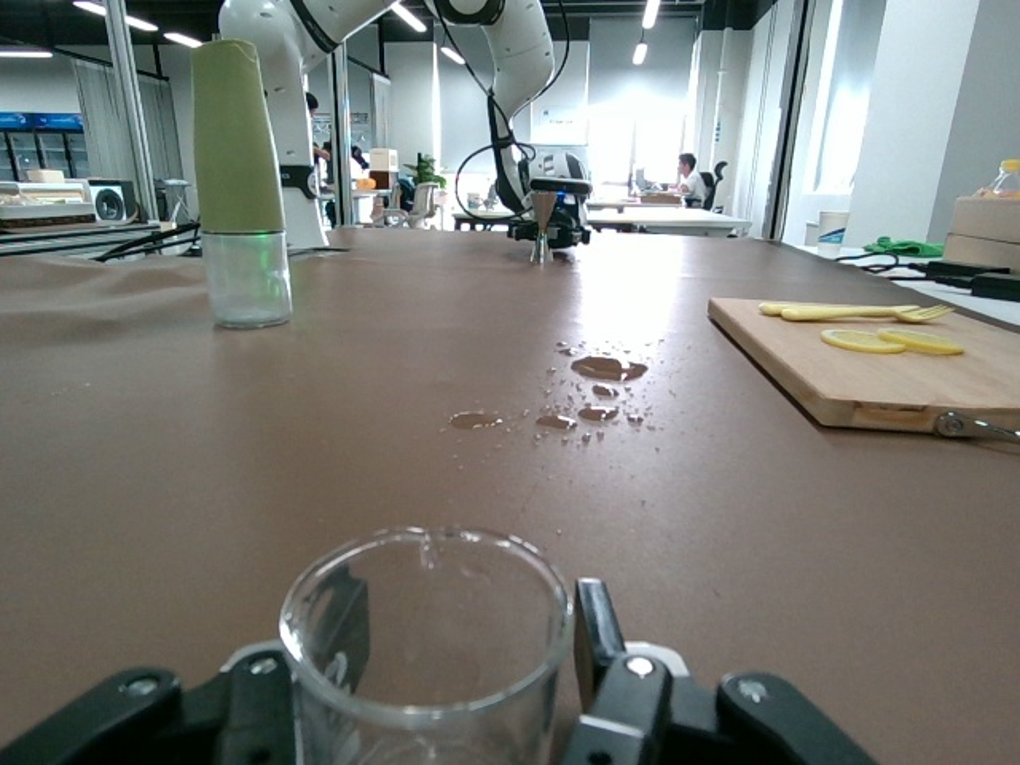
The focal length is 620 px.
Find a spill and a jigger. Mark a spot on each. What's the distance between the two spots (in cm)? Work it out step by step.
Spill: at (603, 367), depth ≈ 45.7 cm
Jigger: at (544, 200), depth ≈ 104.6 cm
Difference across the image ≈ 30.2 cm
Depth difference = 104.6 − 45.7 = 58.9 cm
Straight-line distance = √(difference across the image² + depth difference²) = √(30.2² + 58.9²) = 66.2 cm
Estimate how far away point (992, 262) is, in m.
1.015
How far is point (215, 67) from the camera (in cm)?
49.2
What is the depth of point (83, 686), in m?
0.159
